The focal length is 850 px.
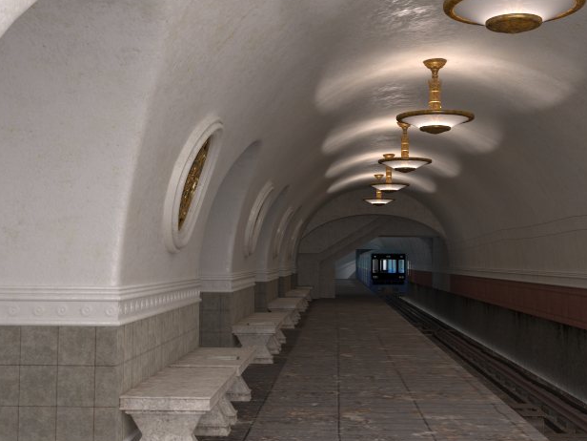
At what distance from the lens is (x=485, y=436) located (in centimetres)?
682

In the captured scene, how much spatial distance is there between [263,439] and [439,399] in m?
2.62

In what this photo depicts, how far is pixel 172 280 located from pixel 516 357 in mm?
14258

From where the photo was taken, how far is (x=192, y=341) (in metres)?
8.47

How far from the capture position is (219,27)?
227 inches

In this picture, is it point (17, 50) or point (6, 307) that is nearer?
point (17, 50)

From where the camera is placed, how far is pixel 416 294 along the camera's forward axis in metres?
44.5

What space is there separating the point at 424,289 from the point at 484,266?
17.2m

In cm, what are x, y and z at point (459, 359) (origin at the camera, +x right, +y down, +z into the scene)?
(436, 363, 2213)

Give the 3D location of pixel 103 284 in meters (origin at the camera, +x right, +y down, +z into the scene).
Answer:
(-1.26, 0.42, 5.62)

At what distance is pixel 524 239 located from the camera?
1809 cm

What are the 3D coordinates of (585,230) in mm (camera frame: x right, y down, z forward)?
(4737, 162, 13621)

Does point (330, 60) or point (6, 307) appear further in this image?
point (330, 60)

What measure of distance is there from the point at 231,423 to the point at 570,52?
5469mm

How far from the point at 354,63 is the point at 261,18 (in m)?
3.81

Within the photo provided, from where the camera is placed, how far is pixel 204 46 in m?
5.76

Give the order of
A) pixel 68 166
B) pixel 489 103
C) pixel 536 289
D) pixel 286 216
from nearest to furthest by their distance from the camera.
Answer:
1. pixel 68 166
2. pixel 489 103
3. pixel 536 289
4. pixel 286 216

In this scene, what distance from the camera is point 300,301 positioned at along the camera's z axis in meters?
19.9

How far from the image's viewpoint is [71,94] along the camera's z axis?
209 inches

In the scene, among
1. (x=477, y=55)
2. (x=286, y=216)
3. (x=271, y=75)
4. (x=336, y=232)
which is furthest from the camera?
(x=336, y=232)

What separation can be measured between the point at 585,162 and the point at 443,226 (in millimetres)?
17403

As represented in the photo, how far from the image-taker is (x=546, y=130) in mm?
12515

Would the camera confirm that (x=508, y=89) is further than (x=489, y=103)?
No
